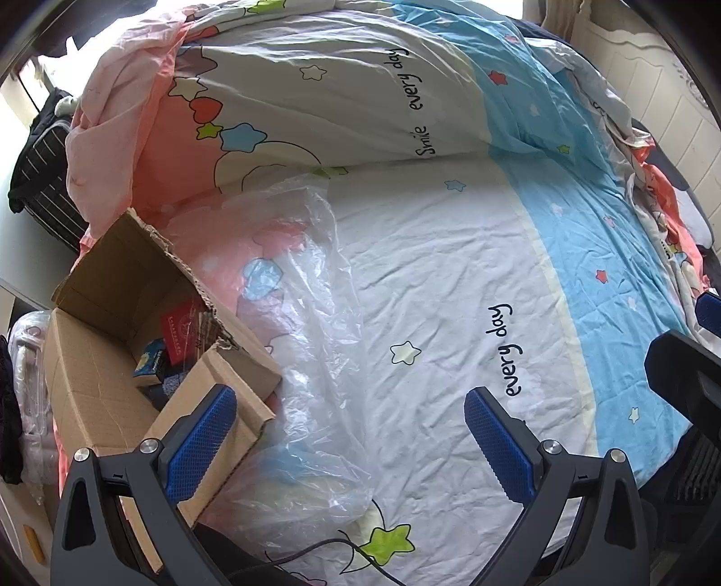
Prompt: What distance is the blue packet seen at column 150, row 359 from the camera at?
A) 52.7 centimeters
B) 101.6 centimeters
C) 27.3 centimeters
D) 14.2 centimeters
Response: C

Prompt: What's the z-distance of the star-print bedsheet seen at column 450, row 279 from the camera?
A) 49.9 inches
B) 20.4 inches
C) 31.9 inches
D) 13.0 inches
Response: D

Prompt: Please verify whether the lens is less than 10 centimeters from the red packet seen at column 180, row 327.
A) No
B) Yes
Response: A

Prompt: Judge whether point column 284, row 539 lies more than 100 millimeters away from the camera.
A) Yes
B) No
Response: A

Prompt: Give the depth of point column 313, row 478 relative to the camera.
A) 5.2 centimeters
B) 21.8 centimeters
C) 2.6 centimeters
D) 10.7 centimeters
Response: B

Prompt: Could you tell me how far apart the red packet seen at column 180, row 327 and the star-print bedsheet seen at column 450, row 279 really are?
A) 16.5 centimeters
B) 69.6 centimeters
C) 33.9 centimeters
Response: C

